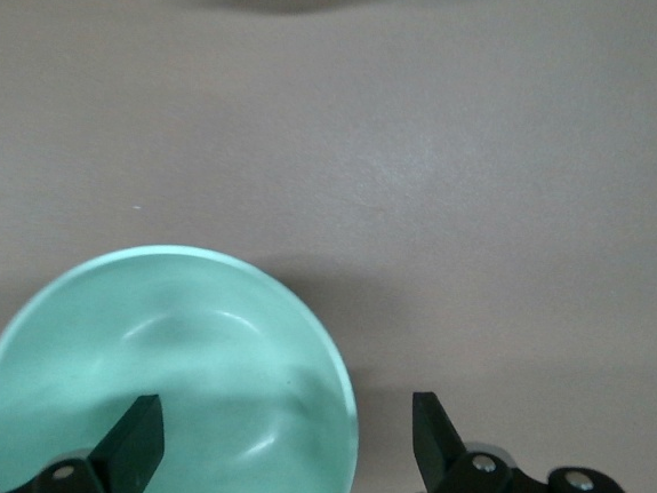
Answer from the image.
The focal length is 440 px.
Operator: At what distance from the camera does the surface at column 470, row 439 appear in inches? Format: JSON
Robot: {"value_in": 8.0}
Operator: Depth of the surface at column 496, row 400 from the viewer in inches? Format: JSON
Robot: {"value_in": 8.0}
Operator: If you measured from the camera, would the surface at column 163, row 77 or the surface at column 293, row 464 be closer? Format: JSON
Robot: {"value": "surface at column 293, row 464"}
Operator: The surface at column 31, row 476 closer than the surface at column 413, row 200? Format: JSON
Robot: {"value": true}
Operator: Between the surface at column 163, row 77 and the surface at column 496, row 400, how far is it in inches? Format: JSON
Robot: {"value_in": 8.3}
Operator: What's the camera depth reading for the surface at column 581, row 424 in inches? Format: JSON
Robot: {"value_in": 8.1}
